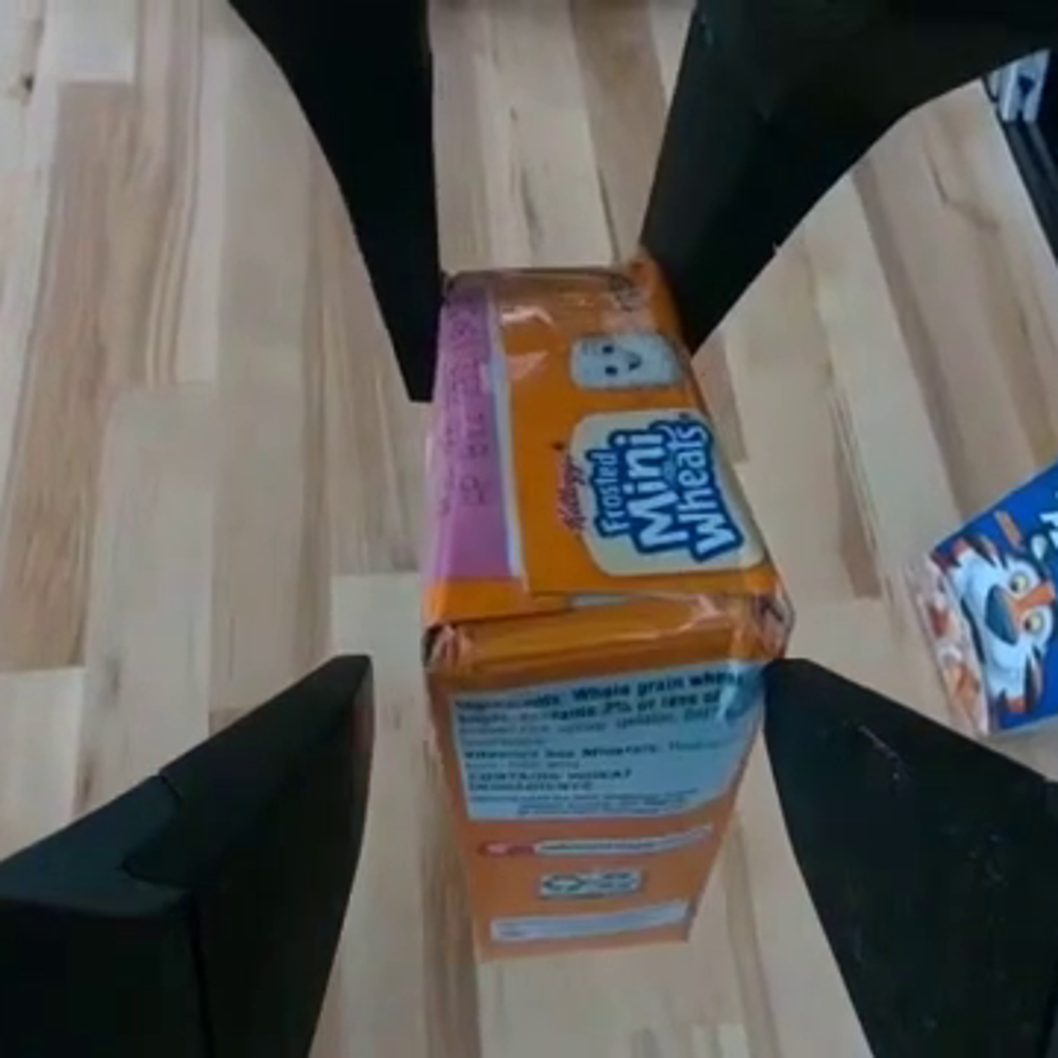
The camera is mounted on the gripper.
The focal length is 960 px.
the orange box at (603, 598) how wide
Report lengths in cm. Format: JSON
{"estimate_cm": 3.9}
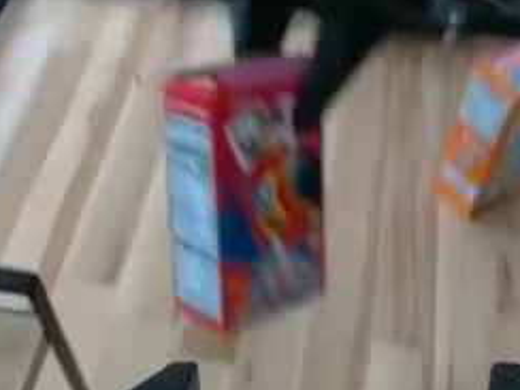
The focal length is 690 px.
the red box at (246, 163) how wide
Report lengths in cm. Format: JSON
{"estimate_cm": 7.6}
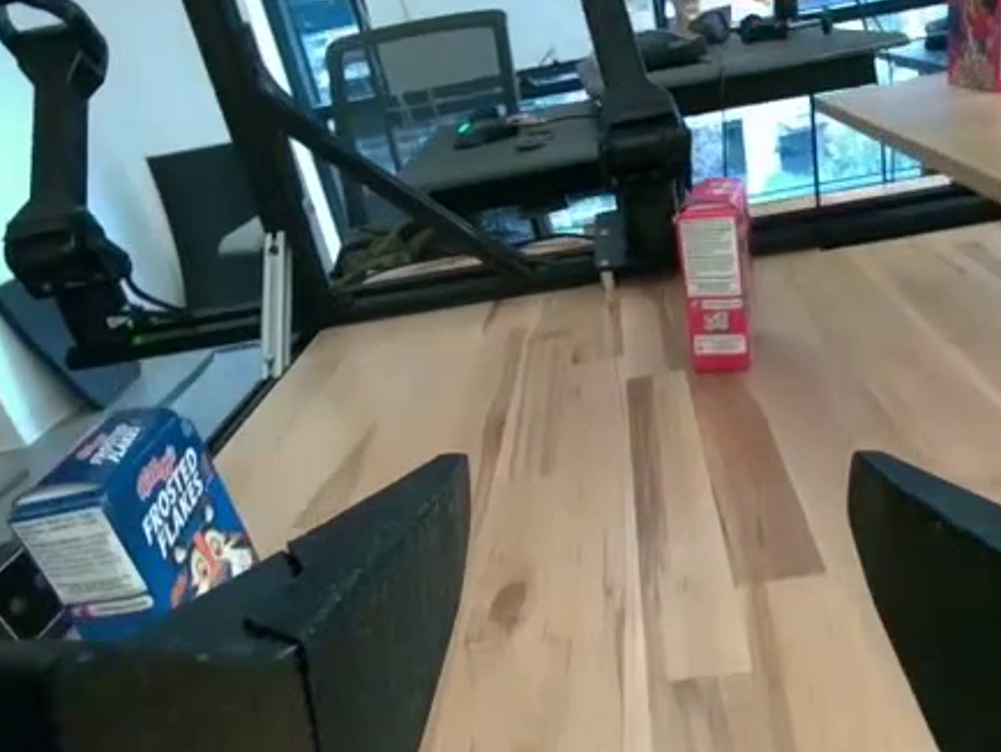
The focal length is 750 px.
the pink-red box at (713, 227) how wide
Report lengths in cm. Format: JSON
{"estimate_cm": 4.5}
